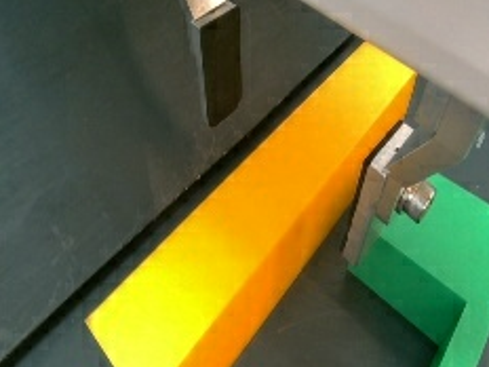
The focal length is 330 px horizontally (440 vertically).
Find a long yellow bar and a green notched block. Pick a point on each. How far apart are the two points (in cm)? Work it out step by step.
Long yellow bar: at (180, 321), depth ≈ 12.1 cm
Green notched block: at (450, 275), depth ≈ 13.4 cm
Difference in the image plane ≈ 10.7 cm
Depth difference = 13.4 - 12.1 = 1.3 cm
Total distance = √(difference in the image plane² + depth difference²) = √(10.7² + 1.3²) = 10.8 cm
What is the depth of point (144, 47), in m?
0.183
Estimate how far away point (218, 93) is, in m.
0.148
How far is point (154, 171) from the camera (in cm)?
18.4
